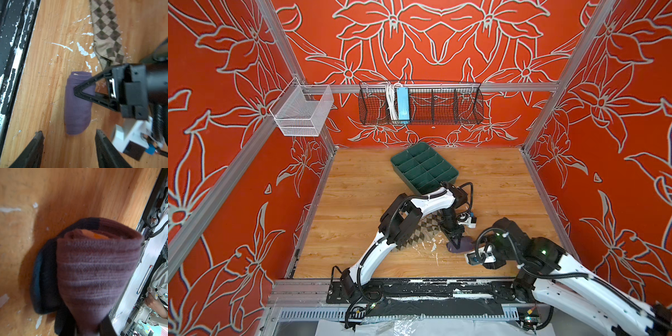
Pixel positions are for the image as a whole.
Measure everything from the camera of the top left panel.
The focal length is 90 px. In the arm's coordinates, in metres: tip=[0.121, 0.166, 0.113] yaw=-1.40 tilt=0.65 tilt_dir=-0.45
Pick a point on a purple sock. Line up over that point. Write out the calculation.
Purple sock: at (76, 110)
Spot straight below the gripper: (48, 110)
Offset right in the picture ≈ 0.040 m
Offset up in the picture ≈ 0.005 m
Picture right, in the arm's axes = (cos(yaw), sin(yaw)) = (cos(-1.40), sin(-1.40)) = (0.170, -0.985)
Picture up, in the arm's axes = (-sin(yaw), cos(yaw)) = (0.985, 0.170)
Move = offset right * picture right + offset up * picture up = 0.040 * (0.170, -0.985) + 0.005 * (0.985, 0.170) = (0.012, -0.039) m
Target = tip + move = (0.121, 0.166) + (0.012, -0.039) = (0.133, 0.127) m
Distance to move = sqrt(0.012^2 + (-0.039)^2) = 0.041 m
Lined up before moving (within 0.02 m)? 0.041 >= 0.02, so no
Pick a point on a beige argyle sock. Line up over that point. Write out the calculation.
Beige argyle sock: at (106, 29)
Spot straight below the gripper: (48, 110)
Offset right in the picture ≈ 0.145 m
Offset up in the picture ≈ 0.184 m
Picture right, in the arm's axes = (cos(yaw), sin(yaw)) = (cos(-1.40), sin(-1.40)) = (0.170, -0.985)
Picture up, in the arm's axes = (-sin(yaw), cos(yaw)) = (0.985, 0.170)
Move = offset right * picture right + offset up * picture up = 0.145 * (0.170, -0.985) + 0.184 * (0.985, 0.170) = (0.206, -0.112) m
Target = tip + move = (0.121, 0.166) + (0.206, -0.112) = (0.327, 0.054) m
Distance to move = sqrt(0.206^2 + (-0.112)^2) = 0.234 m
Lined up before moving (within 0.02 m)? 0.234 >= 0.02, so no
